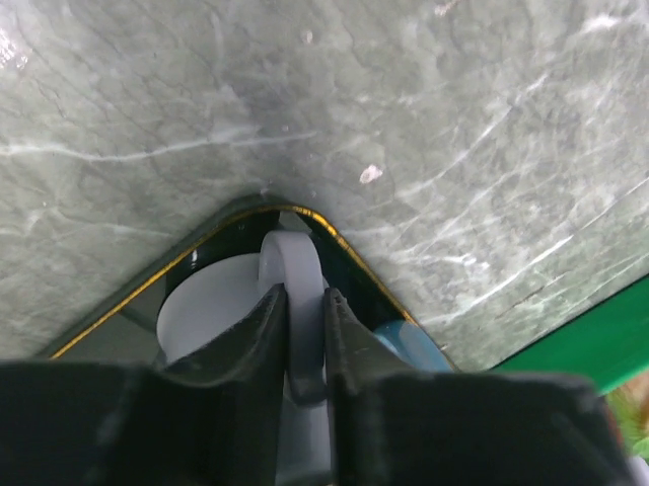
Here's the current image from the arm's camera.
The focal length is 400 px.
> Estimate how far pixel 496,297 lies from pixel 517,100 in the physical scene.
about 148 millimetres
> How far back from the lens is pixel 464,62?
about 159 millimetres
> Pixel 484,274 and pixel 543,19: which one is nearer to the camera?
pixel 543,19
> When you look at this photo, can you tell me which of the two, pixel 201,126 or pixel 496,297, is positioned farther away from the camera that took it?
pixel 496,297
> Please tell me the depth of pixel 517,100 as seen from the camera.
about 180 millimetres
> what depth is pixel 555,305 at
about 319 millimetres
